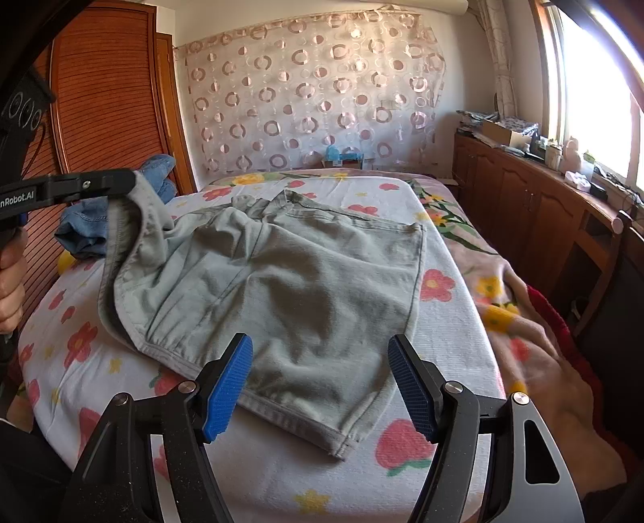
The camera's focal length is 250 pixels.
Input: How far away from the viewer does the bed near (451, 354) sit, in centimetres?
Output: Looks like 14.0 cm.
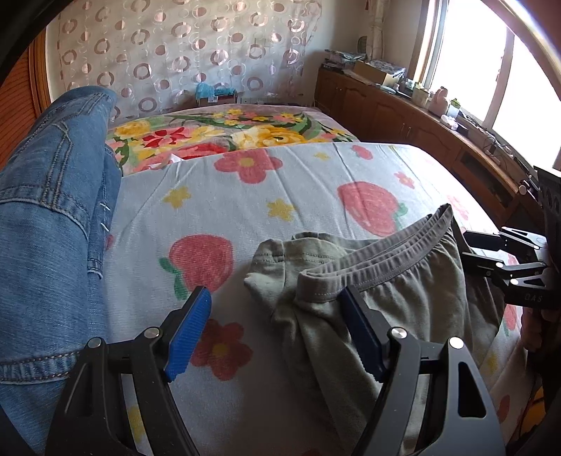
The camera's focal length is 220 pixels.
Input: How far away from the viewer does the cluttered wooden cabinet near (403, 116) sit, in centimetres?
Output: Looks like 105.5 cm.
